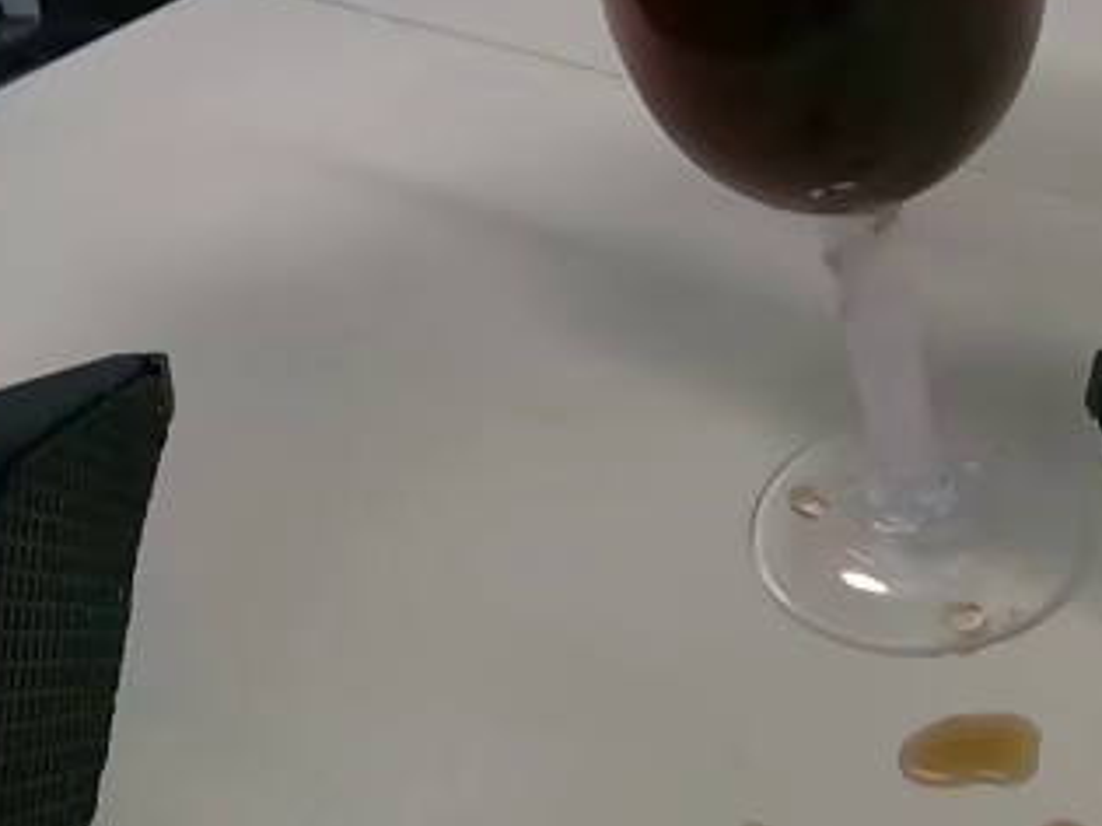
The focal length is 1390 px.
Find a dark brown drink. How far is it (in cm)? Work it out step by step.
Position in the image: (827, 29)
Endpoints: (606, 3), (1040, 3)
Size in the image = 1040 − 606 = 434 px
Real size ≈ 6.4 cm
Distance = focal length × real size / size in the image = 1390 × 6.4 / 434 = 20.5 cm
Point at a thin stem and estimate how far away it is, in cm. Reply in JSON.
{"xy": [879, 309], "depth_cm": 24.0}
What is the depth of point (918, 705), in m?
0.247
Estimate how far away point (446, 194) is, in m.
0.458
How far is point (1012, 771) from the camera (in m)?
0.231
